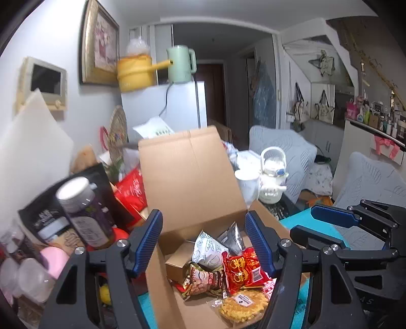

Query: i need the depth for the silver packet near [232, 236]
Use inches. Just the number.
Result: 13.6
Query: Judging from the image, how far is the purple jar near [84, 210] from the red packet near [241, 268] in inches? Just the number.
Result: 11.5
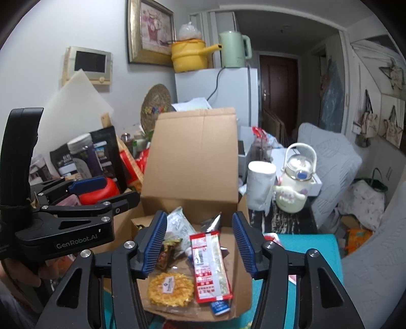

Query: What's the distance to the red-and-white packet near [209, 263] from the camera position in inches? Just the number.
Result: 9.4
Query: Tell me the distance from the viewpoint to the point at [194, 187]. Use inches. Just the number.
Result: 13.5
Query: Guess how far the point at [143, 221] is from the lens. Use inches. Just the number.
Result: 12.1
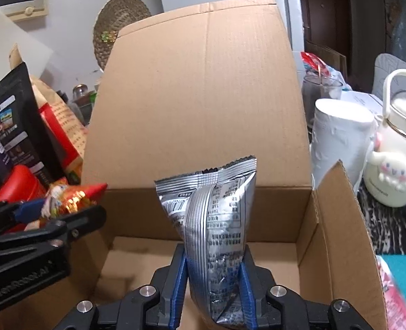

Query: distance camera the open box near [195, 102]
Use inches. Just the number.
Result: 7.5
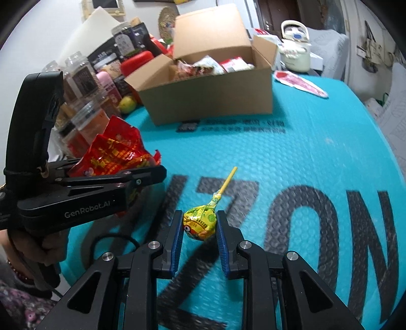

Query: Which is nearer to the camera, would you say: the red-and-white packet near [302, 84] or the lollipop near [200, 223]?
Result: lollipop
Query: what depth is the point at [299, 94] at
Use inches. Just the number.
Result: 10.1
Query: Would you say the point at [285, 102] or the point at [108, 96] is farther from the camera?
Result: point at [108, 96]
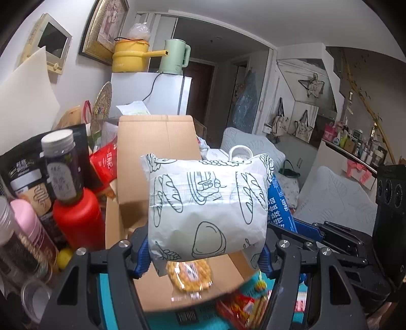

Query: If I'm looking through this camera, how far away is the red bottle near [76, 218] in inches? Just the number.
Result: 7.2
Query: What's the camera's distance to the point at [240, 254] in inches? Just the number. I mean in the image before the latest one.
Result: 2.8
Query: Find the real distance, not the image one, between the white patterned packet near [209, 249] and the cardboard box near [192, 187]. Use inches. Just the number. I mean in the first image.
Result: 5.8
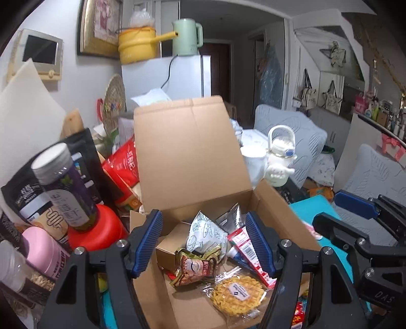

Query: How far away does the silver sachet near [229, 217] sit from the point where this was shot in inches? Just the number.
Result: 12.7
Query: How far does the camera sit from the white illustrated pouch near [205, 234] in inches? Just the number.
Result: 10.3
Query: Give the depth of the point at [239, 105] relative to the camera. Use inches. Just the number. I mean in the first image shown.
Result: 120.8
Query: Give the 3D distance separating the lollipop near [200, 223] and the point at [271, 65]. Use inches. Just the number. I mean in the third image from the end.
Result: 9.1
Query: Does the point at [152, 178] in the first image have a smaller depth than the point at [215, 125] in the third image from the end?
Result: nope
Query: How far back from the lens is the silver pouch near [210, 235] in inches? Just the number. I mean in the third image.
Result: 3.7
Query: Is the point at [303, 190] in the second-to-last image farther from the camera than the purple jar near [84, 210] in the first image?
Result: yep
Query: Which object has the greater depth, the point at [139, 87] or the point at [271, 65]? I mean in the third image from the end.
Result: point at [139, 87]
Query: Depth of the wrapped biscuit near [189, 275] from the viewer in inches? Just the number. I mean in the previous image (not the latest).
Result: 9.9
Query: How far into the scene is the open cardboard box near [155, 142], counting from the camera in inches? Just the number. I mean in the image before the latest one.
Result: 15.5
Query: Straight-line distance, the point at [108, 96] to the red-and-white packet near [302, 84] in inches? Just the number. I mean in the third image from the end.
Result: 19.3
